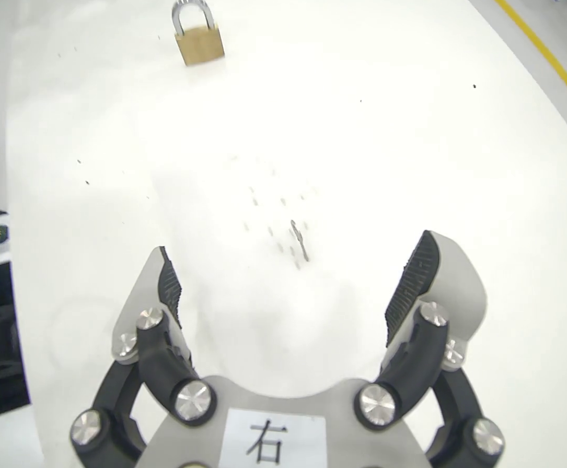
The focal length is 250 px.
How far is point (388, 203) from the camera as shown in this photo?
229 mm

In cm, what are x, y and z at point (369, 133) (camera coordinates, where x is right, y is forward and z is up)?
(8.5, 24.9, 9.9)

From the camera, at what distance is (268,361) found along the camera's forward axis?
0.620 ft

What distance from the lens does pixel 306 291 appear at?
0.204 meters

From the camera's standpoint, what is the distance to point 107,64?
0.270 meters

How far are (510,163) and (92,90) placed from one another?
1.484ft

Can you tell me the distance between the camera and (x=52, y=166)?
233 millimetres

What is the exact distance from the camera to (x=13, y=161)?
235 mm

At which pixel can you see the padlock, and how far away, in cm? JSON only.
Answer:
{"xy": [199, 42], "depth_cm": 25.0}

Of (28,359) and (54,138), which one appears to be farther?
(54,138)

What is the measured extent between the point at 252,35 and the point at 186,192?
0.209 m

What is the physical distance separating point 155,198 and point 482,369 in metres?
0.310

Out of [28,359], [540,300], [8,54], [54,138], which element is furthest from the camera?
[8,54]

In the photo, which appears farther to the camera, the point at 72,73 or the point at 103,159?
the point at 72,73

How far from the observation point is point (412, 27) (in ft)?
0.961

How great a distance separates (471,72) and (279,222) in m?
0.284

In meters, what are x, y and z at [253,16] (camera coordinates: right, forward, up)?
(-0.036, 0.291, 0.265)

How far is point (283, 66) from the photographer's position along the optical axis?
27.0cm

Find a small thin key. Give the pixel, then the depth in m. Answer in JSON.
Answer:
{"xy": [300, 239], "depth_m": 0.215}
